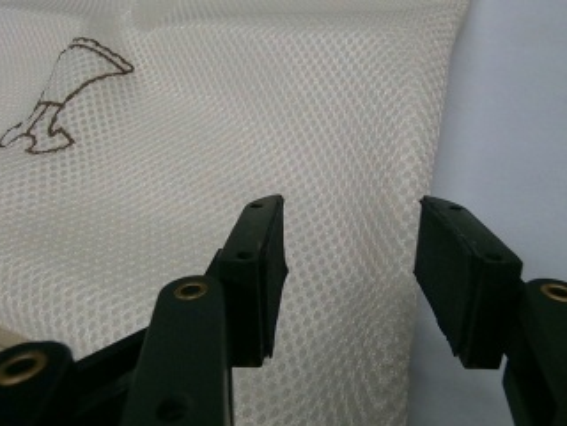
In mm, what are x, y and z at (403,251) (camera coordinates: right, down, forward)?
(41, 13, 130)

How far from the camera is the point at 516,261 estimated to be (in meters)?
0.07

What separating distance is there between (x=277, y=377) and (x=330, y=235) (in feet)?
0.18

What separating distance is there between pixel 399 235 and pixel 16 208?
17.0 cm

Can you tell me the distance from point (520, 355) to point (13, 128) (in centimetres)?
24.7

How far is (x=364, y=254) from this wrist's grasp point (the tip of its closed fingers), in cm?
3.6

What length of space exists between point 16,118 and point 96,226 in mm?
95

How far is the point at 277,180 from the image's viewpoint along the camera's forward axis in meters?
0.17

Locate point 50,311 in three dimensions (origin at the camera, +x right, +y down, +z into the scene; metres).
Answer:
(-0.087, 0.037, 0.152)

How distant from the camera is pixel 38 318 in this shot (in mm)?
152

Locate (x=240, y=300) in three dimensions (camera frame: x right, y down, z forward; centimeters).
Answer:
(-0.8, 1.7, 7.6)

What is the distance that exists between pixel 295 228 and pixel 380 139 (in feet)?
0.17

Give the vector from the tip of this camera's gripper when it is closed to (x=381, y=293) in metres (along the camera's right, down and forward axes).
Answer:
(0.015, 0.022, 0.021)

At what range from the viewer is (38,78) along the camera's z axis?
0.23 meters

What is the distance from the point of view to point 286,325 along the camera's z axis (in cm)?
13.6

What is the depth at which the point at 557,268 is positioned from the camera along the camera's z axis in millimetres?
128

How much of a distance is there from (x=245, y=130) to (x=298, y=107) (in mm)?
28

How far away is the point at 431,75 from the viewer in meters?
0.17

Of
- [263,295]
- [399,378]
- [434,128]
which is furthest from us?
[434,128]

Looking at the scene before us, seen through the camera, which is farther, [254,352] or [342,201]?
[342,201]

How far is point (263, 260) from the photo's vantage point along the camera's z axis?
0.258 ft

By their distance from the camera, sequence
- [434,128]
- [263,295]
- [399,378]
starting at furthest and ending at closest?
[434,128], [399,378], [263,295]

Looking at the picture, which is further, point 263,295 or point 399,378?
point 399,378

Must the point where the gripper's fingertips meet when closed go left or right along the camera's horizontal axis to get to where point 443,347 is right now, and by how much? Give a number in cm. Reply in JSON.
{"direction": "right", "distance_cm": 3.4}

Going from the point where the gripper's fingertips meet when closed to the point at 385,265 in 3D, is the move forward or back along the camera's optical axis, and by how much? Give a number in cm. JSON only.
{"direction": "forward", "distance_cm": 2.6}

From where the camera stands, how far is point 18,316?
15.5 cm

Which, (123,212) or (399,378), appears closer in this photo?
(399,378)
